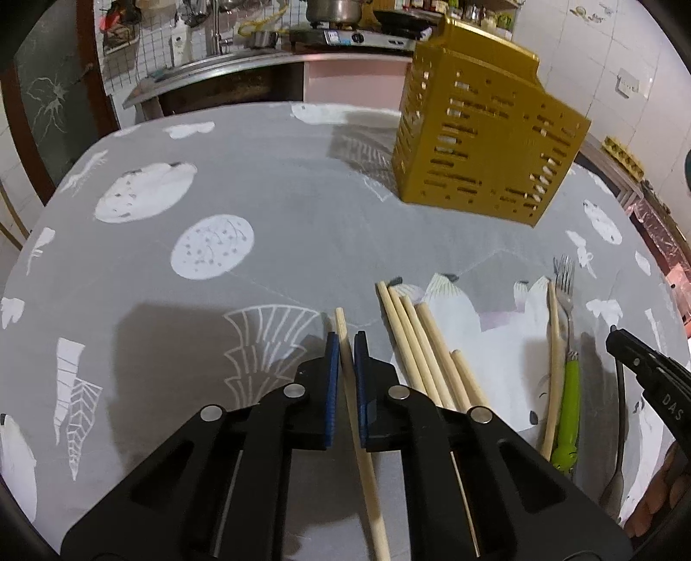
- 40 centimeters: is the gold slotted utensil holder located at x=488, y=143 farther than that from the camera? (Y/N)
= N
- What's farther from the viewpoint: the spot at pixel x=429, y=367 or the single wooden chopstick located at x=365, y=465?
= spot at pixel x=429, y=367
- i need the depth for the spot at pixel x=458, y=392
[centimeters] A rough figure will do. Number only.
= 12
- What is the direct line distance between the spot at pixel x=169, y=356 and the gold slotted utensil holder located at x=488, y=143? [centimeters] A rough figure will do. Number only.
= 25
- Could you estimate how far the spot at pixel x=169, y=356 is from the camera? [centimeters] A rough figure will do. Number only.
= 12
